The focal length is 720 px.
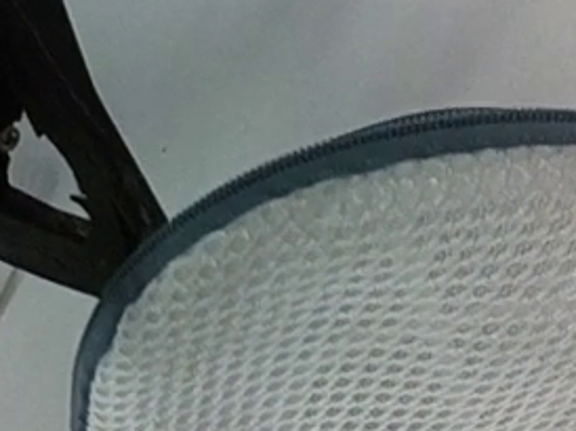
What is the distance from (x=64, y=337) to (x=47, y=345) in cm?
1.5

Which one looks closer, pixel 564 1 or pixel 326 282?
pixel 326 282

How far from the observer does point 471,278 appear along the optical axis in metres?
0.12

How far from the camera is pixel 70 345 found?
43.2 cm

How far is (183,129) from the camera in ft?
1.52

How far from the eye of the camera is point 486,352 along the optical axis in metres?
0.12

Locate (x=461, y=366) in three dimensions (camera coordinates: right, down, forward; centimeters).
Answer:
(3.1, 2.7, 12.5)

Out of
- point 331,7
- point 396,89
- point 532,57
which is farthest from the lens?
point 331,7

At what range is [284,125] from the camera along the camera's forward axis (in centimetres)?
42.3

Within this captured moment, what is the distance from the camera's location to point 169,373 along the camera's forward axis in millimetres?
122

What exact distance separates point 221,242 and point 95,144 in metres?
0.03

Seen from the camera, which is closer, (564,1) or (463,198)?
(463,198)

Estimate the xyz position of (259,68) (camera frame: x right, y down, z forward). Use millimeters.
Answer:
(-18, -93, 453)

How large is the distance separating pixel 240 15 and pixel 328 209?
40.2cm

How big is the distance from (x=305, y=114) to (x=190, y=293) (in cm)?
31.0

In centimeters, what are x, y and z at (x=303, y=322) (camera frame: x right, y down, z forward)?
(0.3, 1.8, 11.8)

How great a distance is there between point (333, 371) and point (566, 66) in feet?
0.92

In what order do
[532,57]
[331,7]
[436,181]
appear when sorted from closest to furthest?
[436,181] → [532,57] → [331,7]

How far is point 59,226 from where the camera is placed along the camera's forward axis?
0.13m

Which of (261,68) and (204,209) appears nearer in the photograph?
(204,209)

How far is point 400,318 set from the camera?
0.12 metres

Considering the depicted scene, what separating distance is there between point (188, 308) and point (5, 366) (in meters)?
0.39

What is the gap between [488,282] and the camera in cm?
11.8
